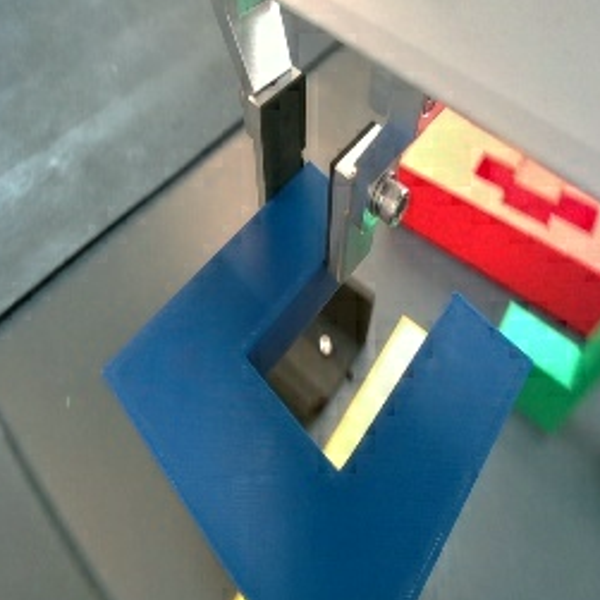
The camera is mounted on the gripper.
Q: Depth reading at the spot at pixel x=288, y=522?
A: 10.9 cm
Q: need distance the spot at pixel x=300, y=462 to the spot at pixel x=192, y=99
A: 42.1 cm
Q: Could you estimate how far the spot at pixel x=192, y=99 is from the camera?
A: 44.9 cm
